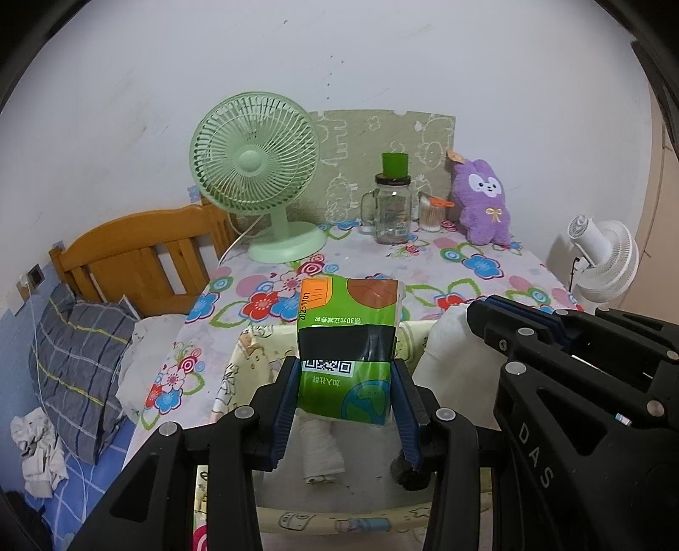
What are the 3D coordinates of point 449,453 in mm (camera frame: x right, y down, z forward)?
(29, 43, 58)

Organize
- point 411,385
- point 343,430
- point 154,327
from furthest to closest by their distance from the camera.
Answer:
1. point 154,327
2. point 343,430
3. point 411,385

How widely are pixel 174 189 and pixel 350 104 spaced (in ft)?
1.619

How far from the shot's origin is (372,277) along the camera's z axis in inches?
16.75

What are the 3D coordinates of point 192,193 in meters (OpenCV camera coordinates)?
(-0.389, -0.267, 0.559)

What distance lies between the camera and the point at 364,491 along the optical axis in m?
0.176

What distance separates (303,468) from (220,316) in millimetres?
277

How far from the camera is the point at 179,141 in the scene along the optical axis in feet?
1.556

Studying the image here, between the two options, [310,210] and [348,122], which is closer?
[348,122]

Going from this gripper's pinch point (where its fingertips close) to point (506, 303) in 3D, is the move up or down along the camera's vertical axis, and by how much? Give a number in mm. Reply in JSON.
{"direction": "up", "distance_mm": 31}

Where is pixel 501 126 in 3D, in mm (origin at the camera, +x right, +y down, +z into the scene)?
(413, -440, 474)

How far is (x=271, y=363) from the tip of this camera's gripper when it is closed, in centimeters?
12.6

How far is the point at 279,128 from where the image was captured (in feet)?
1.050

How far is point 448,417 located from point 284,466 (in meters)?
0.190

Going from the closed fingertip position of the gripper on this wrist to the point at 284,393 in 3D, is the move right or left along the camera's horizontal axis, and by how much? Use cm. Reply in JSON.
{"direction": "left", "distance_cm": 2.1}

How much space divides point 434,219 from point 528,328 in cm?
53.6

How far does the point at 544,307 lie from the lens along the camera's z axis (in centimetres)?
34.7

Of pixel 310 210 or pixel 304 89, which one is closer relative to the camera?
pixel 304 89

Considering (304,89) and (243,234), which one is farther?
(243,234)

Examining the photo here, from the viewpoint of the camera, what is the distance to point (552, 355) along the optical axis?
0.062m

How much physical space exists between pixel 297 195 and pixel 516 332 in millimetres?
412

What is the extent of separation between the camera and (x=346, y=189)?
59.5cm

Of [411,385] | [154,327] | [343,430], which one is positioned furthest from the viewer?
[154,327]

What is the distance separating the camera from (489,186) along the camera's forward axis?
49.3cm

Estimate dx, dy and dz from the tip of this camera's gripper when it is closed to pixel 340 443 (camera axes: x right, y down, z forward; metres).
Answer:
(-0.002, 0.101, 0.084)

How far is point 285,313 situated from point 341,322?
0.270 meters

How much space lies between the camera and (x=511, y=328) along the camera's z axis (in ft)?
0.310
